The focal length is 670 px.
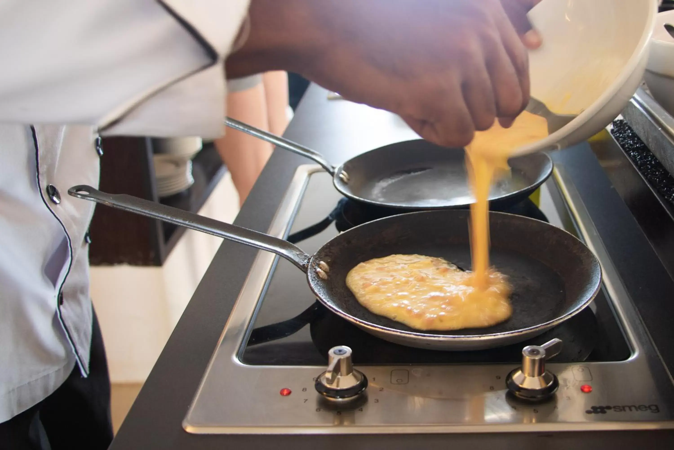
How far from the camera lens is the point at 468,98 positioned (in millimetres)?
537

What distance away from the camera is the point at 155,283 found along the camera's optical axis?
6.36 ft

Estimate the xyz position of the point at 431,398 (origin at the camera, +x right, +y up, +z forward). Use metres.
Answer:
(0.09, -0.16, 0.62)

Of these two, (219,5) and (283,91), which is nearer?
(219,5)

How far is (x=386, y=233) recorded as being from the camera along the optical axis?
0.91 meters

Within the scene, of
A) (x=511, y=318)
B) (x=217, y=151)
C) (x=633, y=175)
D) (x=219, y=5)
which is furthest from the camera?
(x=217, y=151)

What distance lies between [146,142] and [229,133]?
0.29 m

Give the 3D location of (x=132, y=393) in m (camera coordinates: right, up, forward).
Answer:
(-0.63, -0.52, 2.05)

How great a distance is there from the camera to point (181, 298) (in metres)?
2.11

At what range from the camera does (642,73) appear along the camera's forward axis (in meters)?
0.70

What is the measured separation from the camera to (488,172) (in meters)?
0.84

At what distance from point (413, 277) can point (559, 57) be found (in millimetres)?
347

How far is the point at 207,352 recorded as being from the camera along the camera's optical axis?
27.8 inches

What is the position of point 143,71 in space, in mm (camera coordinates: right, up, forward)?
(-142, 112, 489)

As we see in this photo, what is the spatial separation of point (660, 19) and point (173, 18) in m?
0.74

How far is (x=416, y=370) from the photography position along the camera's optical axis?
66 centimetres

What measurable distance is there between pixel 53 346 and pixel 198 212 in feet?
4.28

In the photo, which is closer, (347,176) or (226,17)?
(226,17)

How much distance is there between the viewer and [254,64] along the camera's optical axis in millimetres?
533

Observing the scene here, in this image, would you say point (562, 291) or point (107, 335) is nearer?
point (562, 291)

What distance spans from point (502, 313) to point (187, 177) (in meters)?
1.59

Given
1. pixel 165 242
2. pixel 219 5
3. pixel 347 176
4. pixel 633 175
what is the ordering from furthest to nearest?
pixel 165 242 → pixel 347 176 → pixel 633 175 → pixel 219 5

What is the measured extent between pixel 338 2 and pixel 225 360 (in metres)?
0.38
